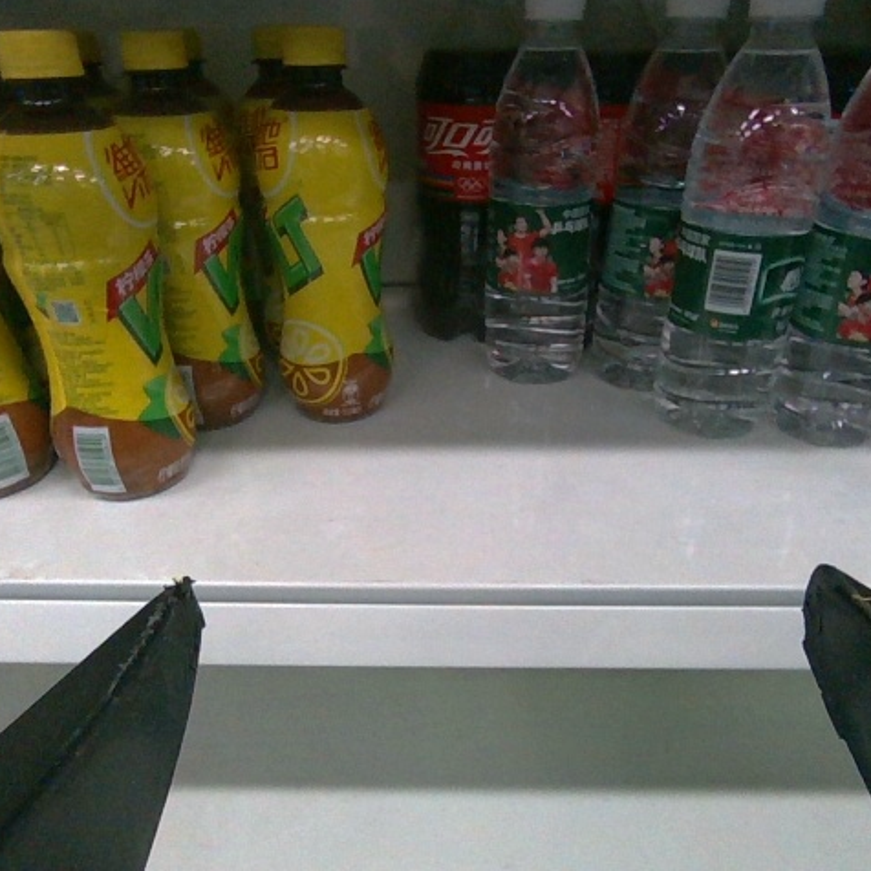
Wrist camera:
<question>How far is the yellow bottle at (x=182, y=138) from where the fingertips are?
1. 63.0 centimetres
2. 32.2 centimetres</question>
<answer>2</answer>
